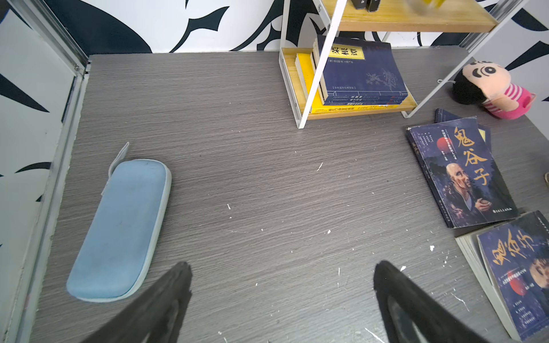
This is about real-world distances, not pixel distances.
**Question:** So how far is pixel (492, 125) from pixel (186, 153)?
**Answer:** 30.4 inches

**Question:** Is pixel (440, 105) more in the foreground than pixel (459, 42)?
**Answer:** Yes

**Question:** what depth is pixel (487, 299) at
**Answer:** 12.7 inches

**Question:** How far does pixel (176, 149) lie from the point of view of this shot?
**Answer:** 14.0 inches

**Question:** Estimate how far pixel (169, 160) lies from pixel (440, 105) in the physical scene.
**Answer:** 26.5 inches

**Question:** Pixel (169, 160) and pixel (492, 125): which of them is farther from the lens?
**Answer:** Pixel (492, 125)

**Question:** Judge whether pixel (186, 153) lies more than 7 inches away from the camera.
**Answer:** Yes

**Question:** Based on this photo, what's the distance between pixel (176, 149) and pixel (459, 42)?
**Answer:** 38.9 inches

